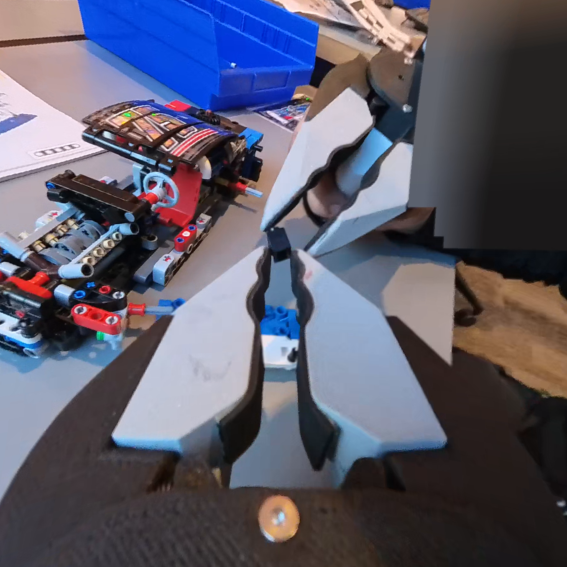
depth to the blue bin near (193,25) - 37.1 centimetres
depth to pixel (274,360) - 19.0 centimetres
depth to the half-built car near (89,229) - 19.2 centimetres
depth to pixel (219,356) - 8.2 centimetres
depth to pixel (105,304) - 17.1 centimetres
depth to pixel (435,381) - 7.6 centimetres
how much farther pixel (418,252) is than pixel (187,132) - 10.1 centimetres
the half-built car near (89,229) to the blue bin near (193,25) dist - 31.0 centimetres
